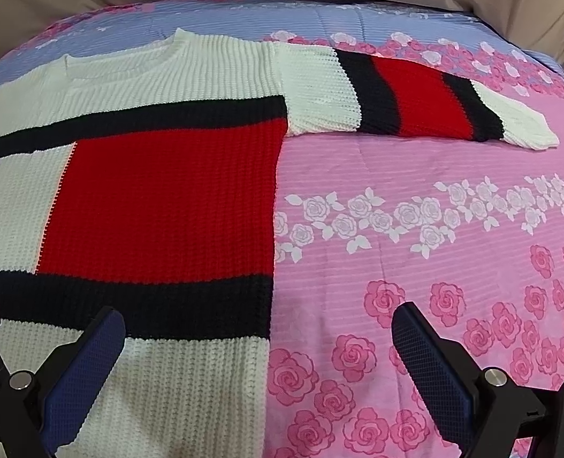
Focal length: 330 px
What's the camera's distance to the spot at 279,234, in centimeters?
The spot at 279,234 sits about 26.9 centimeters away.
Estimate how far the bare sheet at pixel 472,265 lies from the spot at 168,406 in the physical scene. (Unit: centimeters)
They're about 26.7 centimeters apart.
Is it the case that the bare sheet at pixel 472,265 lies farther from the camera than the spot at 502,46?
no
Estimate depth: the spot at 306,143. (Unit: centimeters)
I'd estimate 31.9 centimeters.
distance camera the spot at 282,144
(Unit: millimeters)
That's 315 millimeters.
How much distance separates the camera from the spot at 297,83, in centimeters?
About 35.0 centimeters.
